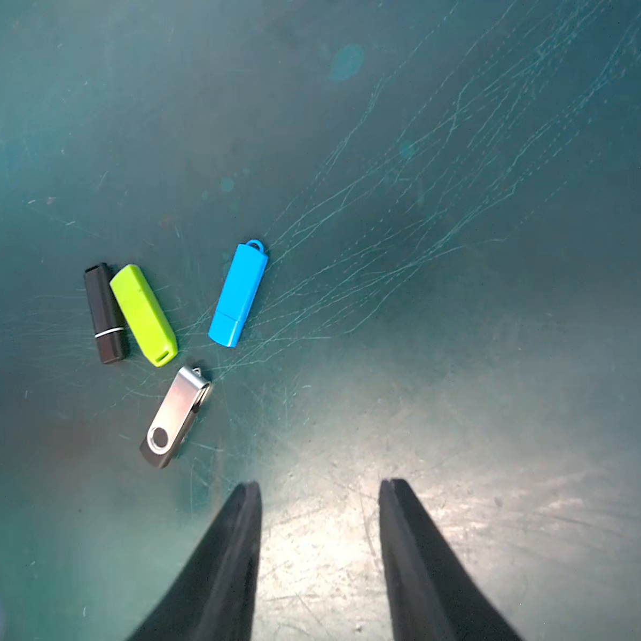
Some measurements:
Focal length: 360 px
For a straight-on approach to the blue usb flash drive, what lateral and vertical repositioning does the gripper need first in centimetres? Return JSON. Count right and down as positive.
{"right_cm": -3.4, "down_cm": -2.5}

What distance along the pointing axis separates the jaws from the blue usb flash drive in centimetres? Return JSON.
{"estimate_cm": 12.2}

